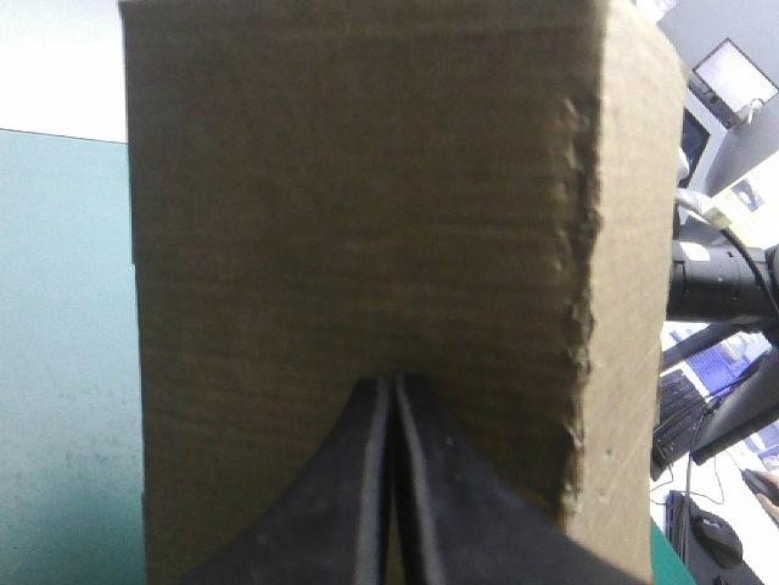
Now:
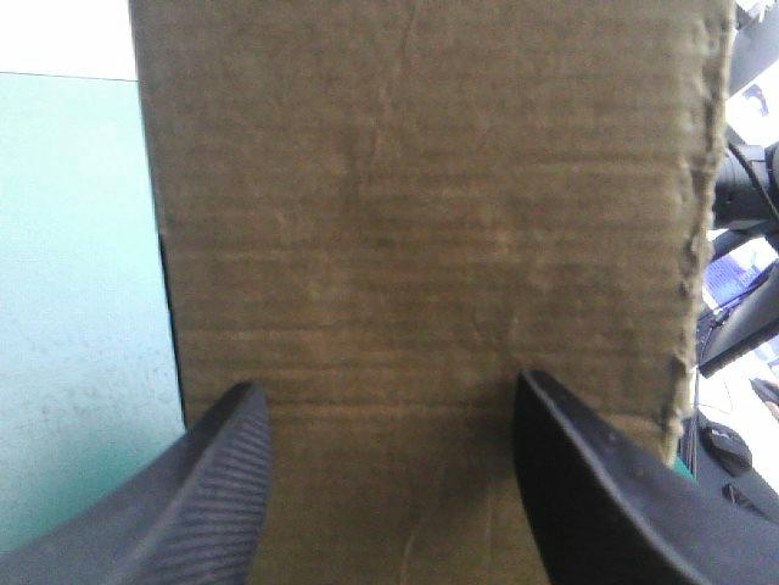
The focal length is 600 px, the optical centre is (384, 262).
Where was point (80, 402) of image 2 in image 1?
[102, 452]
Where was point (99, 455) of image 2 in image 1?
[116, 505]
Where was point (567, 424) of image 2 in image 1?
on the gripper
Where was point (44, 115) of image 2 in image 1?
[89, 177]
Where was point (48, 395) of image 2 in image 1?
[73, 443]
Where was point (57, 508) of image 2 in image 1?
[74, 556]
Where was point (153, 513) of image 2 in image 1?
on the gripper
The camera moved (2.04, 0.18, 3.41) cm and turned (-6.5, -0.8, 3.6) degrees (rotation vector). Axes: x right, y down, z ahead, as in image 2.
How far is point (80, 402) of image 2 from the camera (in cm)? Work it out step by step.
Same point in image 1: (102, 452)
Lens distortion: small
Without the rotation = (102, 452) rotated by (6.5, 0.8, -3.6) degrees = (130, 395)
Parallax in x = 130 − 80 = 50 px
Pixels from centre = 130 − 384 = -254 px
Depth = (focal length × move right − pixels from centre × move ahead) / parallax = (600 × 2.04 − (-254) × 3.41) / 50 = (1224 − (-866.14)) / 50 = 2090.14 / 50 = 41.8 cm
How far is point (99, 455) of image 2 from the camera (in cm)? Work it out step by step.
Same point in image 1: (116, 505)
Lens distortion: small
Without the rotation = (116, 505) rotated by (6.5, 0.8, -3.6) degrees = (149, 443)
Parallax in x = 149 − 99 = 50 px
Pixels from centre = 149 − 384 = -235 px
Depth = (focal length × move right − pixels from centre × move ahead) / parallax = (600 × 2.04 − (-235) × 3.41) / 50 = (1224 − (-801.35)) / 50 = 2025.35 / 50 = 40.5 cm
